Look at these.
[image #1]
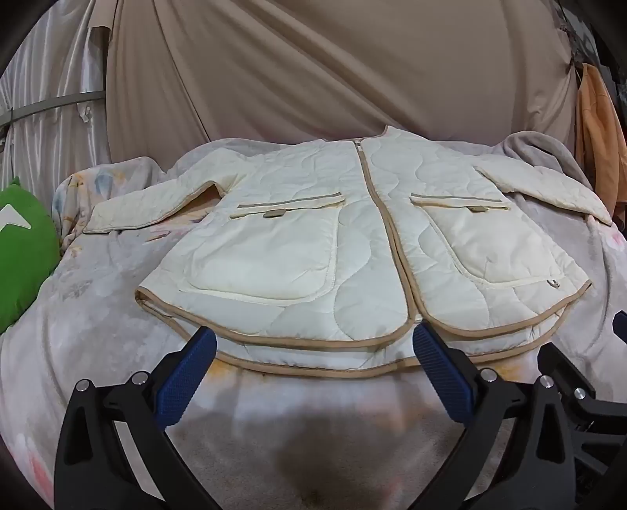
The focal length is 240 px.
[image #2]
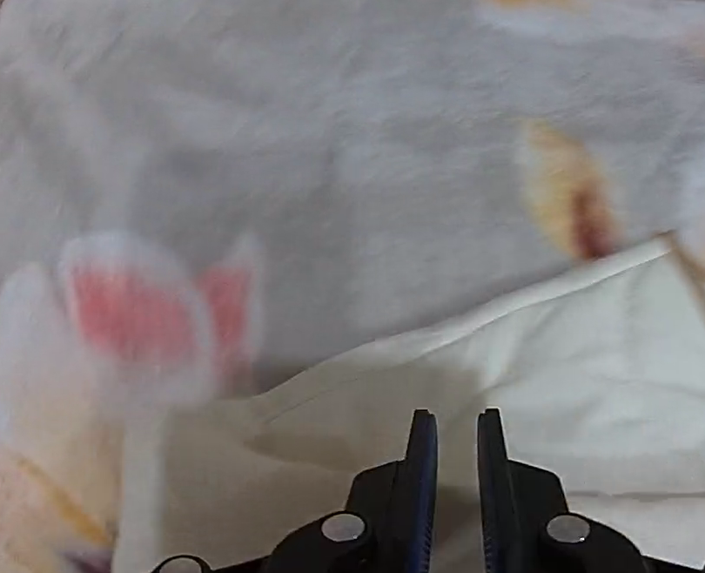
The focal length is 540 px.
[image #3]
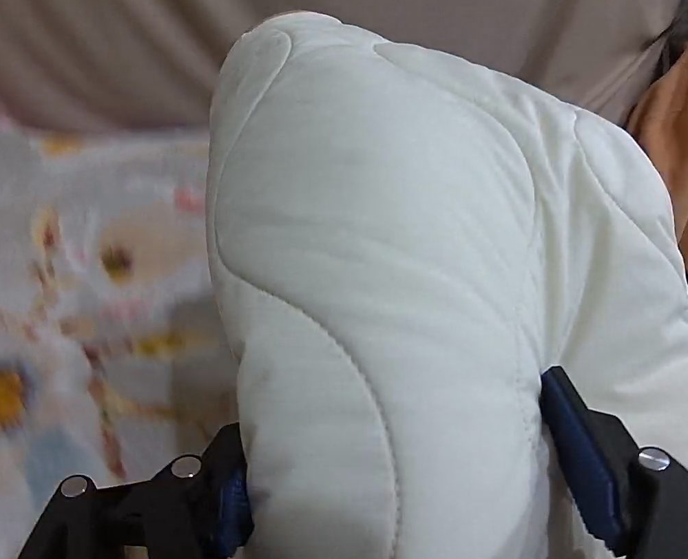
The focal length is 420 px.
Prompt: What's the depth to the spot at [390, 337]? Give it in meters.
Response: approximately 0.087 meters

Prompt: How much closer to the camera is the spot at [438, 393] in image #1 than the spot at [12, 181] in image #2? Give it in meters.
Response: 0.163 meters

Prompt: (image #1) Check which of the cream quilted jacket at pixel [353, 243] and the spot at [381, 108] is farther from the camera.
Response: the spot at [381, 108]

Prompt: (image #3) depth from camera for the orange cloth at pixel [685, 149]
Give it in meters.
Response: approximately 0.596 meters

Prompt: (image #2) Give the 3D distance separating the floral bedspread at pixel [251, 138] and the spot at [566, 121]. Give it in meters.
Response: approximately 0.145 meters

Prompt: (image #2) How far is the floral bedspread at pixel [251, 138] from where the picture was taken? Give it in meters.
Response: approximately 0.237 meters

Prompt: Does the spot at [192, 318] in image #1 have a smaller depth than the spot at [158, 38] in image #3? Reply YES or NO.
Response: YES

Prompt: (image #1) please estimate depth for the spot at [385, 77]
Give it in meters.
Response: approximately 0.471 meters

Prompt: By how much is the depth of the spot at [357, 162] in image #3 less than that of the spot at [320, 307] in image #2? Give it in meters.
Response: 0.095 meters

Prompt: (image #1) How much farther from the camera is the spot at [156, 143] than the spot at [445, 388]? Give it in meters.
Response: approximately 0.542 meters

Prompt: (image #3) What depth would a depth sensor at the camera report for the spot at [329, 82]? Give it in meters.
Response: approximately 0.117 meters

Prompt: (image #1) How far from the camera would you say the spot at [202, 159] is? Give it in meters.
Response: approximately 0.486 meters

